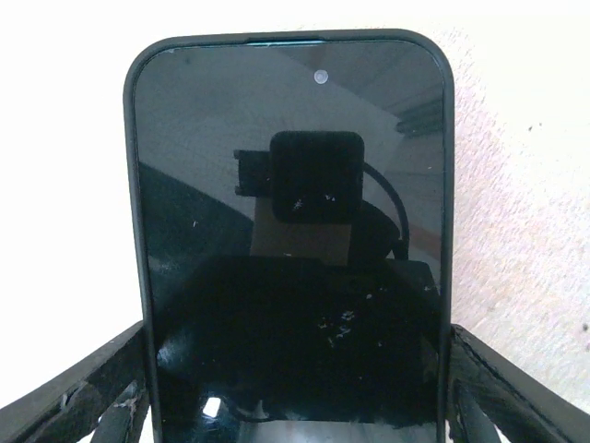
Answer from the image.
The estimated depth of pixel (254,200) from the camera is 8 cm.
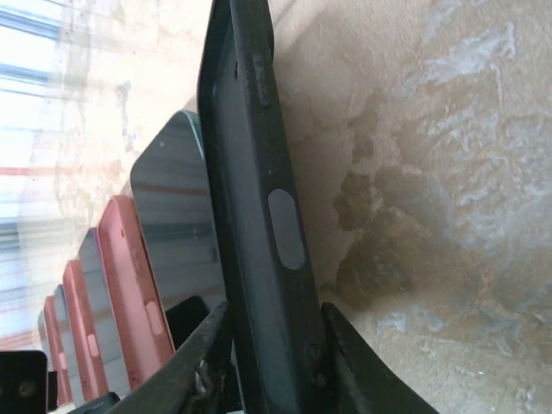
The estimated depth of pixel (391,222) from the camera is 10 cm.
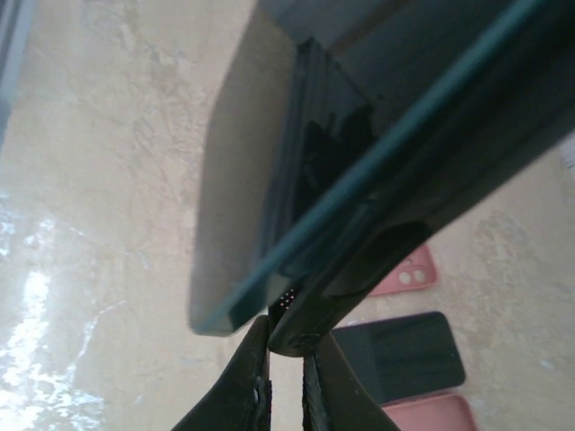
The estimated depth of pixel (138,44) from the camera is 44 cm.
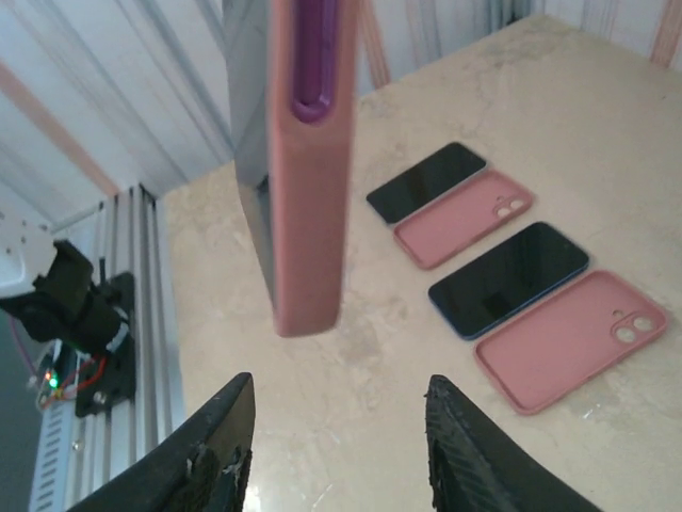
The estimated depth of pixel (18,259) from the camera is 39 cm.
